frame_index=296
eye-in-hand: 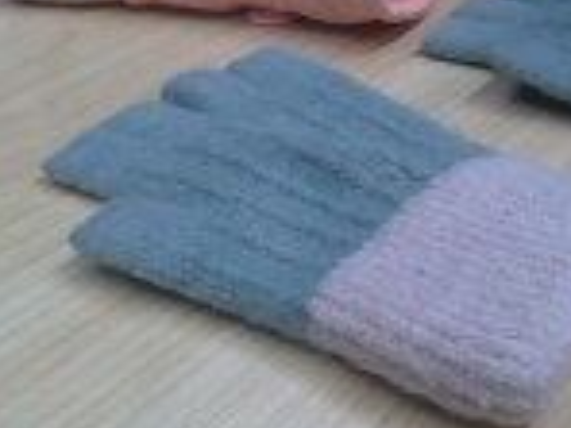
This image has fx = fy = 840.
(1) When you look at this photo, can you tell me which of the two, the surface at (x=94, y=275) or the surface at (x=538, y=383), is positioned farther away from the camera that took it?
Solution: The surface at (x=94, y=275) lies farther out.
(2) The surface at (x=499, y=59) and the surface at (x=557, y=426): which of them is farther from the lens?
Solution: Probably the surface at (x=499, y=59).
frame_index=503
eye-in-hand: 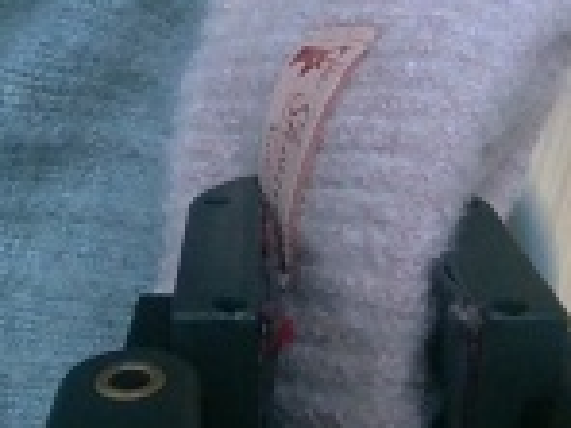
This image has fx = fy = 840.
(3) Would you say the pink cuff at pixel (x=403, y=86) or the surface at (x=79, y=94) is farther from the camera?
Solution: The surface at (x=79, y=94) is the farther one.
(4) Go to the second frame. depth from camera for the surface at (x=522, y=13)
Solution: Roughly 11.3 cm.
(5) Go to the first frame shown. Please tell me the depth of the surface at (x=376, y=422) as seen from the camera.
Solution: 16.8 cm from the camera.
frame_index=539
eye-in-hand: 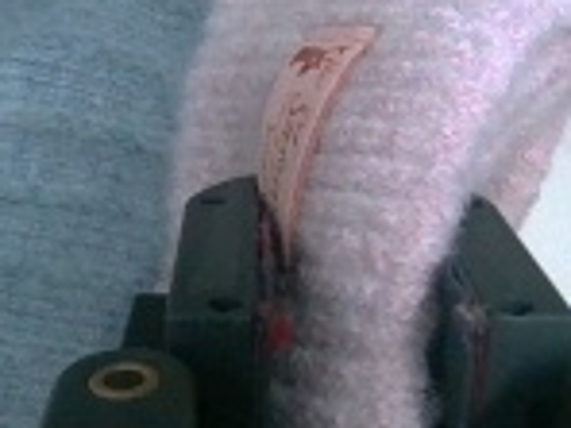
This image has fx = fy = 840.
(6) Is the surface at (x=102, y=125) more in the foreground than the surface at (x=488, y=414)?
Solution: no
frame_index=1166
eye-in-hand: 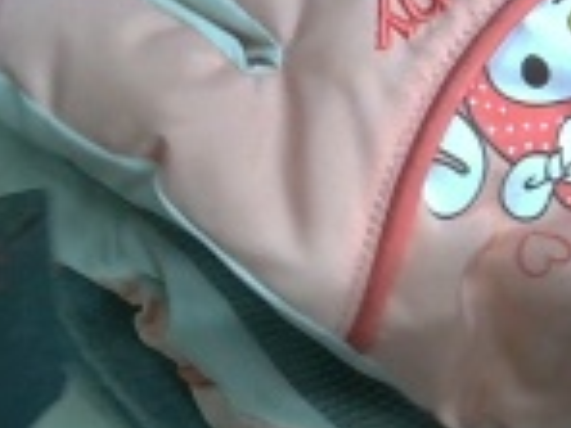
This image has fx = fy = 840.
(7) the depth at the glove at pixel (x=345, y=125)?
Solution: The depth is 10.6 cm.
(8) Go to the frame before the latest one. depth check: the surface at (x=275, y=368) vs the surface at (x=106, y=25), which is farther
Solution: Looks like the surface at (x=106, y=25).
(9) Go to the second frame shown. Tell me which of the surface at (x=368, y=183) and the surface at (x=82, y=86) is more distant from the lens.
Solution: The more distant is the surface at (x=82, y=86).
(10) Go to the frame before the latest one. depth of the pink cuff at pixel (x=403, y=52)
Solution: Around 8.9 cm.
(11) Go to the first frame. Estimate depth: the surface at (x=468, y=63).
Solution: Somewhere near 30.4 cm.
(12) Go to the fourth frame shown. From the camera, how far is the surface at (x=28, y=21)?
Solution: Depth: 11.8 cm.
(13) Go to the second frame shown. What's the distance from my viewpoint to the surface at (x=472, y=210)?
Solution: Approximately 9.9 cm.
